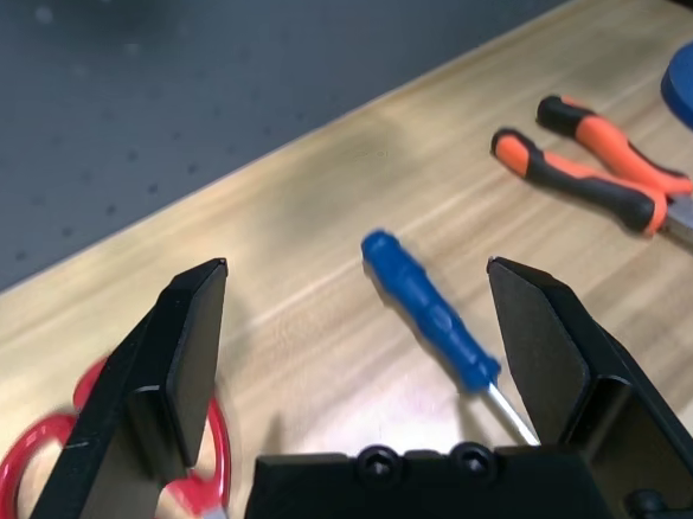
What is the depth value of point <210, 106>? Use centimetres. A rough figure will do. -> 25
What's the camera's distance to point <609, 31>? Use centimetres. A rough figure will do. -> 35
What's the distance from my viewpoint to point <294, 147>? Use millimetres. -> 301
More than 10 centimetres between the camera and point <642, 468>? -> No.
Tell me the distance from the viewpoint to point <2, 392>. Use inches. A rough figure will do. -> 9
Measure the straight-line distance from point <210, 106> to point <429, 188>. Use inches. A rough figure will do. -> 5
